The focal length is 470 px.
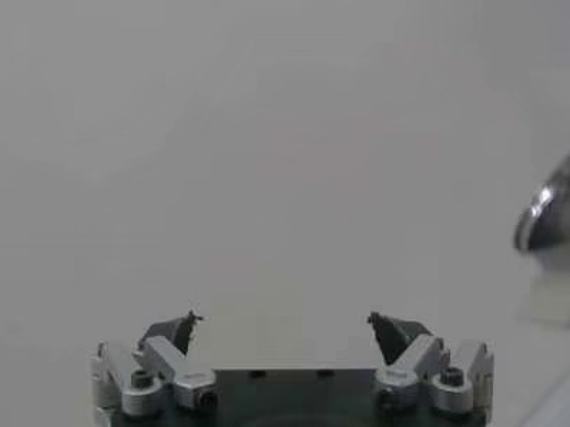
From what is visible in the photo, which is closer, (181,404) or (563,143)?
(181,404)

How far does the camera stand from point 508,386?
24.90 inches

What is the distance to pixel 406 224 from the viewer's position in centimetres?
65.3

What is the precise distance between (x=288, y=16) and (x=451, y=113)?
0.886 ft

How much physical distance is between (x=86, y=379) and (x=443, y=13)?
725mm

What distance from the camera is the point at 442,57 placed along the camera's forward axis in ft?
2.211

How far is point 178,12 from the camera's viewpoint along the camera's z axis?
0.684m

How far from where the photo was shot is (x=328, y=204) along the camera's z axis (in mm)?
659

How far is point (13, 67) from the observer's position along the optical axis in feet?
2.202

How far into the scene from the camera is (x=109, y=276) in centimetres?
65.4

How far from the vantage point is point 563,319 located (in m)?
0.338

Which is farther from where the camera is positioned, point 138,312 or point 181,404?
point 138,312

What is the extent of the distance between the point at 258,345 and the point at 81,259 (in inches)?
11.01

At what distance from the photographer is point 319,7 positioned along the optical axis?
0.684 m

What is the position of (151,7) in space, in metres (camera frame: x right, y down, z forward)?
(-0.198, -0.305, 0.684)

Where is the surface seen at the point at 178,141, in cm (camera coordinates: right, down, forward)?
(-15.4, -10.3, 66.8)

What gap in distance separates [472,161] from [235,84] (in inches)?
13.70

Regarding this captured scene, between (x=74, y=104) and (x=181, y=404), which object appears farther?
(x=74, y=104)

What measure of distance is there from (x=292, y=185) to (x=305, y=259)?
0.344 ft

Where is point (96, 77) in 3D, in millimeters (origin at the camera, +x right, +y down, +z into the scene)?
(-278, -200, 673)

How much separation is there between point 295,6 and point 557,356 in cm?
60.0
